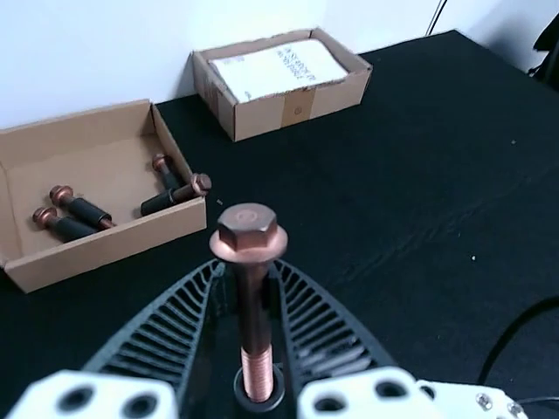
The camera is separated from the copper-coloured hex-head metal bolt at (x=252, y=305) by 12cm.
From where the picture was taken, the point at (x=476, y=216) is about 38cm away.
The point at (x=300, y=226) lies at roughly 37cm from the camera.
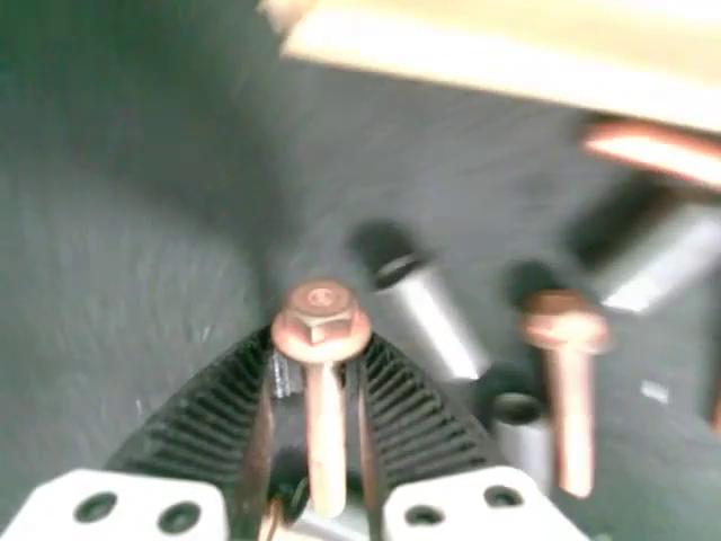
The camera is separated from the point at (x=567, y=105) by 12cm.
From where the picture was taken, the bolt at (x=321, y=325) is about 11cm away.
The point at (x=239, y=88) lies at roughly 12cm from the camera.
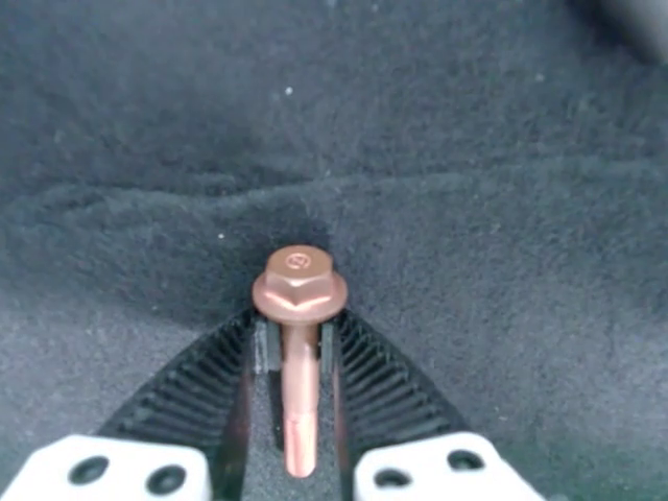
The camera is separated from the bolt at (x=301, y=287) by 11cm.
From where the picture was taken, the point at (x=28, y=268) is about 11cm away.
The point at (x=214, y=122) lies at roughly 10cm from the camera.
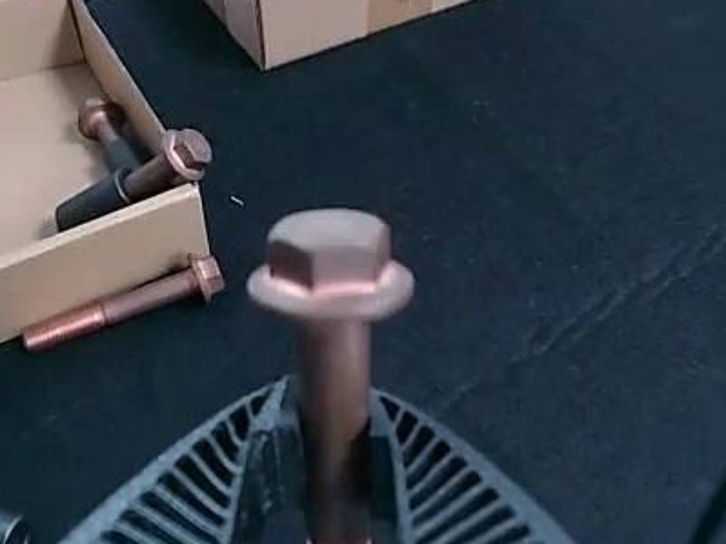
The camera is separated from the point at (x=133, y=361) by 31cm.
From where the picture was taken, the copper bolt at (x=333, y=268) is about 11cm away.
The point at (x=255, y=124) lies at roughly 39cm from the camera.
